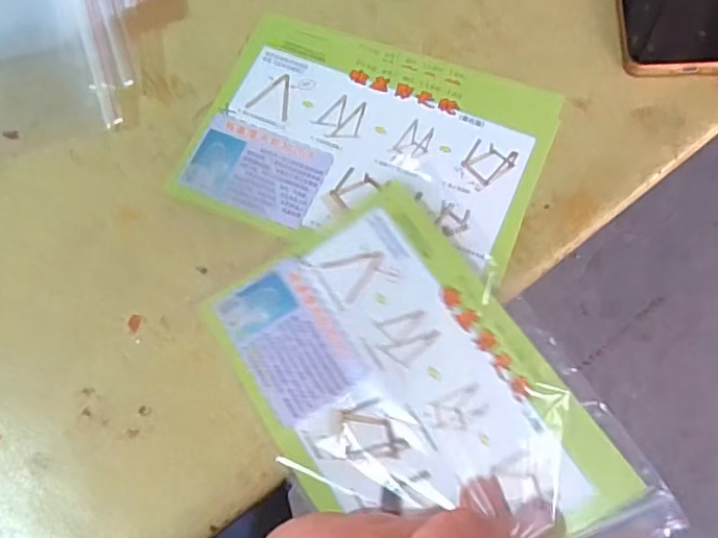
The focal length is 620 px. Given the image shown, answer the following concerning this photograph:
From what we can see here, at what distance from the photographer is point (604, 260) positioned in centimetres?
115.3

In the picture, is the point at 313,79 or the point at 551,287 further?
the point at 551,287

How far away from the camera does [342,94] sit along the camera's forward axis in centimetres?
40.8

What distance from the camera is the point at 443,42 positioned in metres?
0.42

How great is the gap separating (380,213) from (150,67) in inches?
7.50

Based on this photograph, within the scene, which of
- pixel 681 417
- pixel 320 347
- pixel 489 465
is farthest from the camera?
pixel 681 417

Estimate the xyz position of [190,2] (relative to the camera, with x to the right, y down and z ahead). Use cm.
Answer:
(-11.9, -18.7, 44.1)

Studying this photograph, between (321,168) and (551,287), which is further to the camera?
(551,287)

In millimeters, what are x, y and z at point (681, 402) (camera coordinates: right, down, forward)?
(539, 225, 1050)

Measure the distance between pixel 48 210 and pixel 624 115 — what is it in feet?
1.20

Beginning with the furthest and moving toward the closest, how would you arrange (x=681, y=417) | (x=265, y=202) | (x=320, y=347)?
(x=681, y=417)
(x=265, y=202)
(x=320, y=347)

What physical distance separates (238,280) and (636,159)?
0.820 feet

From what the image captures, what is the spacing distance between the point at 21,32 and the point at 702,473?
1122mm

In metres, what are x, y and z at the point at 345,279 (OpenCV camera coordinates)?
(-0.008, 0.006, 0.359)

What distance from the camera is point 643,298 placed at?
107.2cm

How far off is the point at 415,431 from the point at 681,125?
248 millimetres

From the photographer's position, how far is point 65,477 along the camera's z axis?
12.83 inches

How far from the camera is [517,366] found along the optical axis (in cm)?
32.1

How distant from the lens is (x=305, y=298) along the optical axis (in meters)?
0.36

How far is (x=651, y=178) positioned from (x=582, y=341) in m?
0.74

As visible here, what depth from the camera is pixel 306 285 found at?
0.36 metres

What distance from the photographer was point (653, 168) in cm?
38.0

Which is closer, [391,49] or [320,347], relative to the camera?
[320,347]
